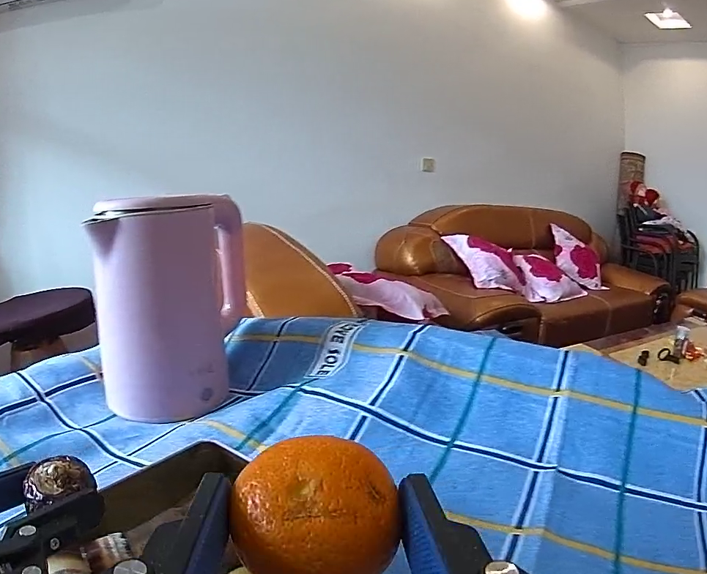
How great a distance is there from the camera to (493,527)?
262 mm

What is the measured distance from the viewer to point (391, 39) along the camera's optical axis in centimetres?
251.4

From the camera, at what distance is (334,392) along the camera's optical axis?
40.7cm

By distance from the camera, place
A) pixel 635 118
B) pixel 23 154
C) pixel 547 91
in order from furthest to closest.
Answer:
pixel 635 118 > pixel 547 91 > pixel 23 154

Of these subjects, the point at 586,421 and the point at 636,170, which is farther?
the point at 636,170

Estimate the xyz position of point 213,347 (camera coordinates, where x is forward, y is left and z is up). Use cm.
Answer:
(42.8, 13.8, -5.8)

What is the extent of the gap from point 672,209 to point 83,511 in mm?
4578

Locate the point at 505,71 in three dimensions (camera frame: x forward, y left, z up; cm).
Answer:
(295.4, -113.6, 164.1)

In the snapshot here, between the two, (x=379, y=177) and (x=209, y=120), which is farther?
(x=379, y=177)

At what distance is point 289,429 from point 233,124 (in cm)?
214.6

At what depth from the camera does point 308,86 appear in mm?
2343

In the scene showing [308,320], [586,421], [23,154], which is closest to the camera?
[586,421]

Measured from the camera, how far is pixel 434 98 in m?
2.72

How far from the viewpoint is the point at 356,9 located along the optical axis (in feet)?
7.79

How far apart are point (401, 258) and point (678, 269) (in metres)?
2.51

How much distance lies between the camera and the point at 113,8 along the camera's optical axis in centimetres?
176.4

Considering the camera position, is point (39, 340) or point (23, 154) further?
point (23, 154)

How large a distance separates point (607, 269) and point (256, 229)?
2.75m

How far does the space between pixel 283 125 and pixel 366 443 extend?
7.352 feet

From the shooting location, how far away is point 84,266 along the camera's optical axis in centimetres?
196.0

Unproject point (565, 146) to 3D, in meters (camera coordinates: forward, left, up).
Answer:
(3.360, -1.774, 1.234)

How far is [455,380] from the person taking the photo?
1.345 feet

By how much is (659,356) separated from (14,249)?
9.509 ft
